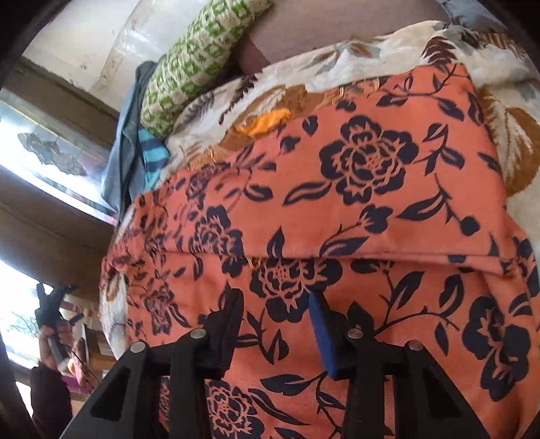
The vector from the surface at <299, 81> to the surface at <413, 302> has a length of 333 millimetres.
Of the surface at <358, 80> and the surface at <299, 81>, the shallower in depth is the surface at <358, 80>.
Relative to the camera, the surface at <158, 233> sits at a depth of 288 millimetres.
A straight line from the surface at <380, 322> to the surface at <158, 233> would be 306 millimetres long.
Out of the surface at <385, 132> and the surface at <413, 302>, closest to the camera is the surface at <413, 302>.
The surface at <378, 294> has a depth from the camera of 104 millimetres.
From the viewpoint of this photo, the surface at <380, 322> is 95 millimetres away.
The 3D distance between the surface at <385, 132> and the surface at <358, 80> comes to 104 millimetres.
